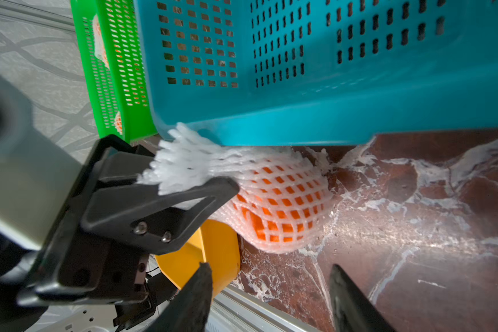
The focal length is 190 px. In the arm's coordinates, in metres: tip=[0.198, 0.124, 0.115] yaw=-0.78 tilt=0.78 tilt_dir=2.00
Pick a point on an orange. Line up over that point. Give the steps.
Orange: pixel (282, 208)
Going straight down, the gripper lands at: (352, 201)
Error right in the picture ≈ -0.019 m
Error up in the picture ≈ 0.015 m, ignoring height (the point only appears below the landing spot because of the viewpoint)
Picture right, in the arm's axes = (cos(yaw), sin(yaw)) = (cos(-0.78), sin(-0.78)) = (0.711, -0.703)
Picture up, in the arm's axes = (-sin(yaw), cos(yaw)) = (0.703, 0.711)
Move = error right × picture right + error up × picture up = -0.019 × (0.711, -0.703) + 0.015 × (0.703, 0.711) = (-0.003, 0.024) m
Target = tip + move = (0.198, 0.124) + (-0.003, 0.024) = (0.195, 0.148) m
Length of the move = √((-0.003)² + 0.024²) = 0.024 m
Lined up already (within 0.02 m)? 0.024 ≥ 0.02, so no
